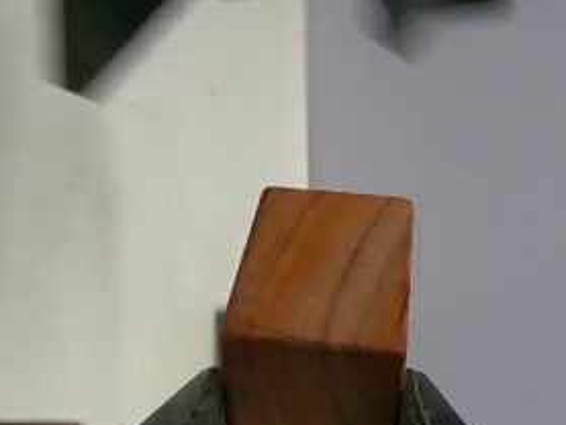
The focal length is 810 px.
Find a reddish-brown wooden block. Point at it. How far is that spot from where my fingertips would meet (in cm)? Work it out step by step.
Where the fingertips would meet: pixel (312, 387), depth ≈ 14.9 cm
Reddish-brown wooden block: pixel (313, 338), depth ≈ 12.4 cm
Ahead = object depth − fingertip depth = 12.4 − 14.9 = -2.5 cm
Right of the fingertips ≈ 0.1 cm
Down from the fingertips ≈ -1.1 cm
Distance = √(ahead² + right² + down²) = √((-2.5)² + 0.1² + (-1.1)²) = 2.7 cm
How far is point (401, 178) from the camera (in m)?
0.73
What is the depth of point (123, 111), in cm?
53.3
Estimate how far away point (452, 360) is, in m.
0.69
